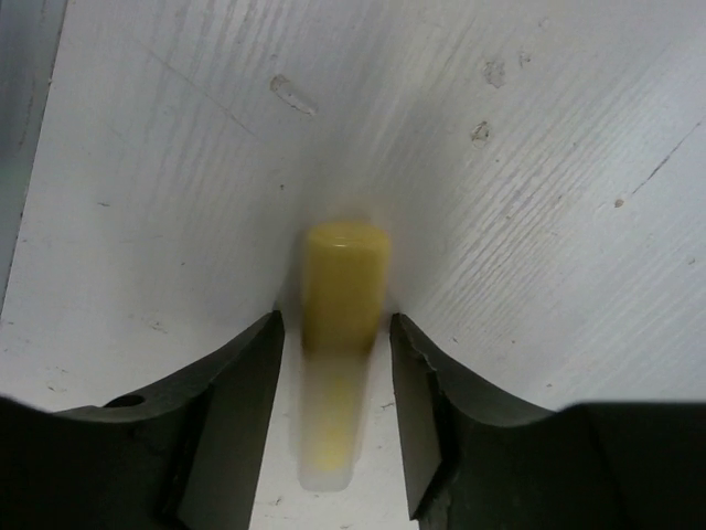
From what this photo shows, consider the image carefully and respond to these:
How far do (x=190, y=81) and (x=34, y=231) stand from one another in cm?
7.2

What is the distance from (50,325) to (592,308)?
18.8 cm

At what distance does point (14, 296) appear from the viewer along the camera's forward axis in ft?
0.479

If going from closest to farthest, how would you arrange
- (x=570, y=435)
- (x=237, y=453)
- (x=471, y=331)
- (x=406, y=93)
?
1. (x=570, y=435)
2. (x=237, y=453)
3. (x=406, y=93)
4. (x=471, y=331)

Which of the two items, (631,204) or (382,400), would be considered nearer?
(631,204)

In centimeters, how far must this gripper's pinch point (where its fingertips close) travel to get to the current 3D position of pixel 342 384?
2.4

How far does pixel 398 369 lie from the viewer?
4.16 inches

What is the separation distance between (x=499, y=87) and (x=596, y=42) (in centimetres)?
2.5

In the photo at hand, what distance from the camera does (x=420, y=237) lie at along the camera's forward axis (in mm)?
132

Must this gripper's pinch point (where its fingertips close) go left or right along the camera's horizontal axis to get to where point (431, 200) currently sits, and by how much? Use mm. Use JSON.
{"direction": "right", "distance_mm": 29}

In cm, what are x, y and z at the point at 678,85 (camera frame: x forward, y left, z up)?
(10.9, -8.3, 4.8)

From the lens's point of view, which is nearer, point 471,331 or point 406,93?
point 406,93

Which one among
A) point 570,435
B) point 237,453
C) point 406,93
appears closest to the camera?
point 570,435

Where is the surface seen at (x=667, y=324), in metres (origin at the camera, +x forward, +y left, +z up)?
(0.146, -0.108, -0.018)

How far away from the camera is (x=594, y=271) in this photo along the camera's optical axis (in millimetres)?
137

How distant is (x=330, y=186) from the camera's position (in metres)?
0.125

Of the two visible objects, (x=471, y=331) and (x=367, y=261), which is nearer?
(x=367, y=261)

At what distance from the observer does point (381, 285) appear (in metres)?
0.137

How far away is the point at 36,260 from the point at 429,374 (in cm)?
13.1

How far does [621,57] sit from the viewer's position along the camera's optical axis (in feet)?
0.349

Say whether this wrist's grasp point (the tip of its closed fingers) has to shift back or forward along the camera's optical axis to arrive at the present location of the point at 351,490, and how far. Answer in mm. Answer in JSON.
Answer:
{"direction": "forward", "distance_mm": 45}

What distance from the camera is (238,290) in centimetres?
14.3

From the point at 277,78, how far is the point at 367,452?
0.146 meters

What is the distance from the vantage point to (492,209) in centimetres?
12.7

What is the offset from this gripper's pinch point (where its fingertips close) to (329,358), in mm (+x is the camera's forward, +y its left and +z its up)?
(-4, 2, -13)

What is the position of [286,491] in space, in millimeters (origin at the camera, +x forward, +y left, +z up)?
(196, 31, -101)

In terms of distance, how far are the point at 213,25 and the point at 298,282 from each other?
7.5 centimetres
